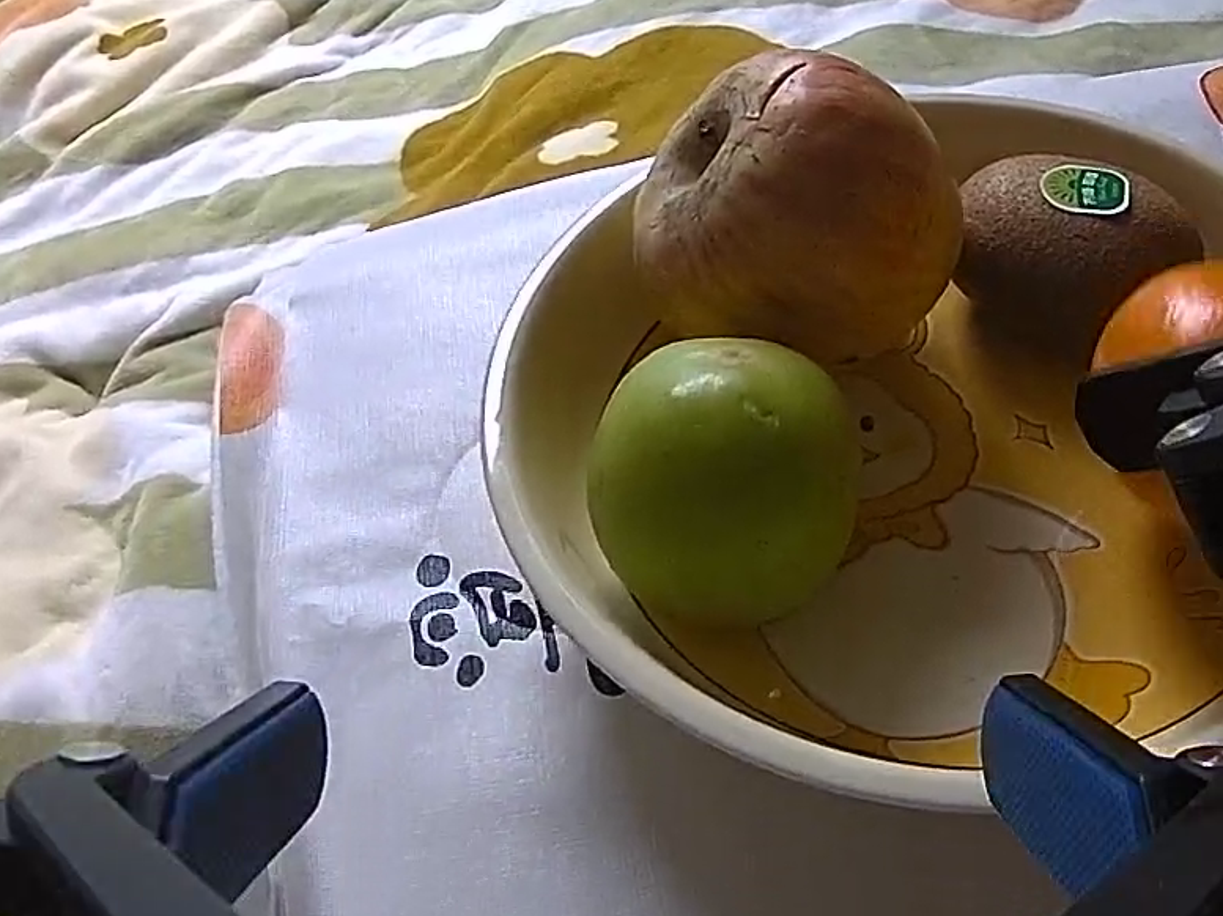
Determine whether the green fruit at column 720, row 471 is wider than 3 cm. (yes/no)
yes

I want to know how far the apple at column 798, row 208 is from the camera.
approx. 21.9 cm

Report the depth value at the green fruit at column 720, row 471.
approx. 19.9 cm

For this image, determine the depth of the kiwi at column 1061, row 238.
approx. 24.2 cm

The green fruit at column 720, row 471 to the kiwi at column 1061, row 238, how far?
approx. 10.1 cm

